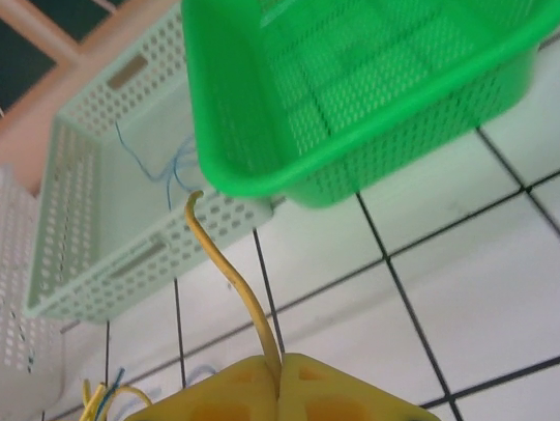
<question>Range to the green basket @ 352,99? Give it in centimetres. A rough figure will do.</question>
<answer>39 cm.</answer>
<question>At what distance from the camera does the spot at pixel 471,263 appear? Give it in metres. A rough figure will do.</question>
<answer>0.27 m.</answer>
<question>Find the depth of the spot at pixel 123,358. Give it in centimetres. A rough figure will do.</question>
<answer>40 cm.</answer>
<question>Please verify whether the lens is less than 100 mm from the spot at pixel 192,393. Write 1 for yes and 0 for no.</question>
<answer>1</answer>
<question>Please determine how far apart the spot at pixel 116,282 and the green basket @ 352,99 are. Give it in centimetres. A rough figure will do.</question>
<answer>28 cm.</answer>
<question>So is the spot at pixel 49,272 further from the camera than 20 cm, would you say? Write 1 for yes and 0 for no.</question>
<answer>1</answer>
